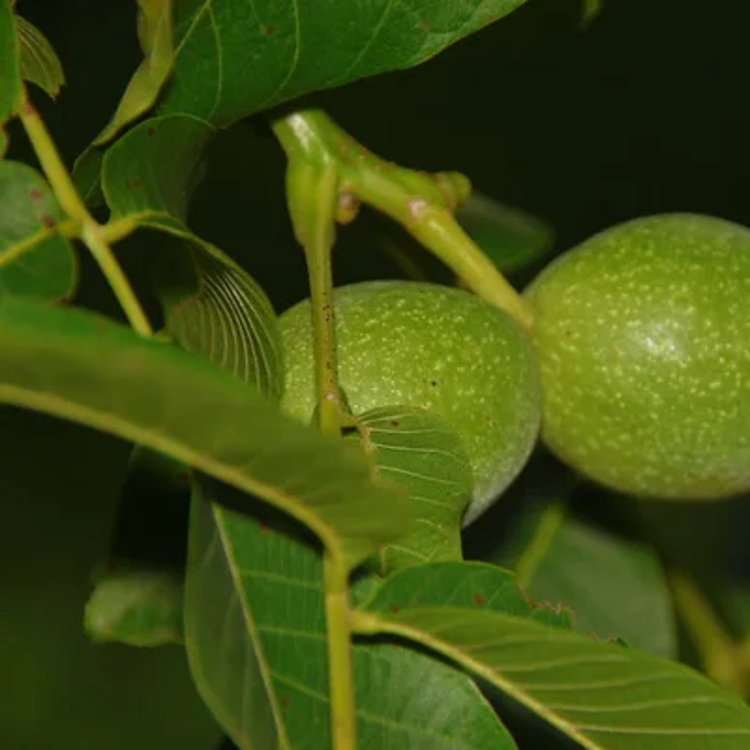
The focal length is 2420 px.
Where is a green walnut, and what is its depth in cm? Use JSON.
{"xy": [690, 357], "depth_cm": 35.8}
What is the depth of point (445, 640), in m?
0.309
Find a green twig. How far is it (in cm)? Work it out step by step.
Pixel: (407, 203)
Opposite edges: (293, 113), (531, 312)
Size in pixels = √((531 − 293)² + (312 − 113)²) = 310 px
True size ≈ 4.6 cm
Distance from the camera = focal length × true size / size in pixels = 2420 × 4.6 / 310 = 35.9 cm
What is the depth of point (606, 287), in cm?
36.6
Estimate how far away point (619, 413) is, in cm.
35.9
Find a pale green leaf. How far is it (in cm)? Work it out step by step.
Pixel: (422, 480)
Opposite edges: (402, 407), (441, 559)
Size in pixels = √((441 − 402)² + (559 − 407)²) = 157 px
True size ≈ 2.1 cm
Distance from the camera = focal length × true size / size in pixels = 2420 × 2.1 / 157 = 32.4 cm
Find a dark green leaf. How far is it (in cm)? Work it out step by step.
Pixel: (192, 259)
Opposite edges: (132, 132), (270, 394)
Size in pixels = √((270 − 132)² + (394 − 132)²) = 296 px
True size ≈ 3.9 cm
Distance from the camera = focal length × true size / size in pixels = 2420 × 3.9 / 296 = 31.9 cm
